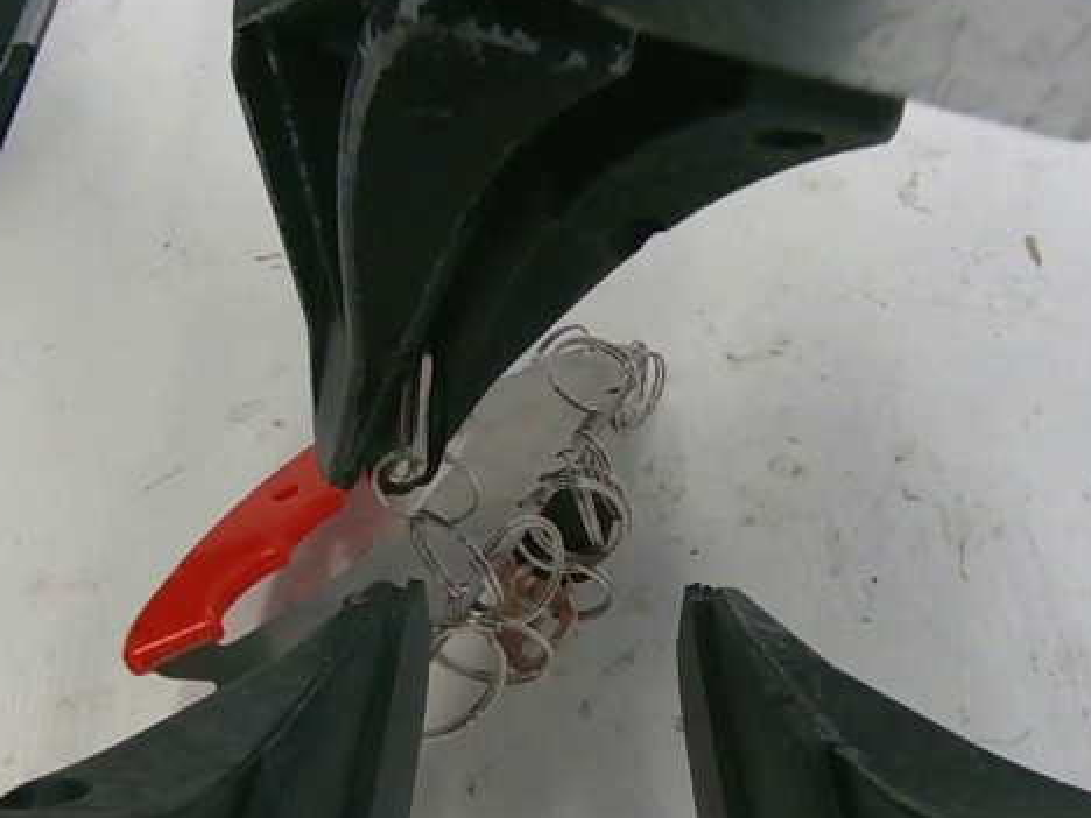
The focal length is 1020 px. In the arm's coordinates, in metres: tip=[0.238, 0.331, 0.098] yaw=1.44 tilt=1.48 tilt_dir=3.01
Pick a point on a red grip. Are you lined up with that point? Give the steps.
Red grip: at (245, 548)
Going straight down, the gripper lands at: (580, 803)
Gap right in the image ≈ -0.063 m
Gap up in the image ≈ 0.034 m
Image right, in the arm's axes = (cos(yaw), sin(yaw)) = (cos(1.44), sin(1.44)) = (0.130, 0.991)
Image up, in the arm's axes = (-sin(yaw), cos(yaw)) = (-0.991, 0.130)
Move = gap right × image right + gap up × image up = -0.063 × (0.130, 0.991) + 0.034 × (-0.991, 0.130) = (-0.042, -0.058) m
New position = tip + move = (0.238, 0.331) + (-0.042, -0.058) = (0.196, 0.273) m
Length of the move = √((-0.042)² + (-0.058)²) = 0.072 m
Lined up (within 0.02 m)? 0.072 ≥ 0.02, so no
